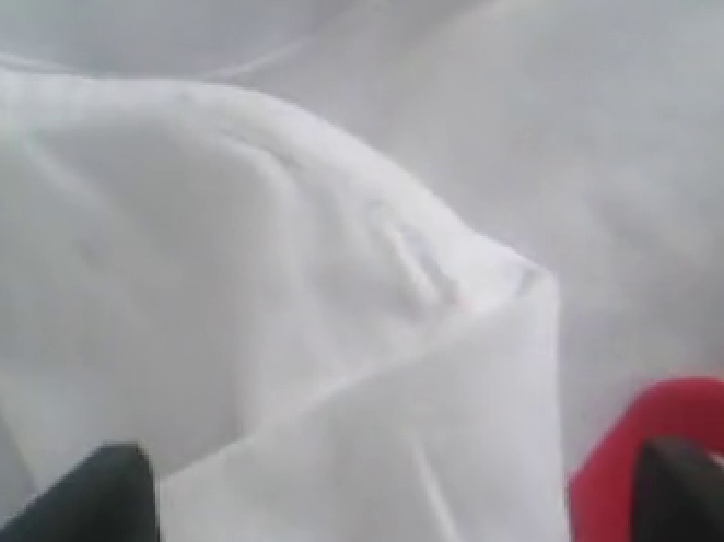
**what is distance of the point at (661, 36) to the camera
Report lengths in cm.**
Roughly 17.1 cm from the viewpoint.

**what is distance of the point at (534, 252) to the camera
Report lengths in cm.**
Roughly 17.3 cm from the viewpoint.

**what is distance of the point at (307, 90) to the camera
Report lengths in cm.**
Roughly 18.2 cm from the viewpoint.

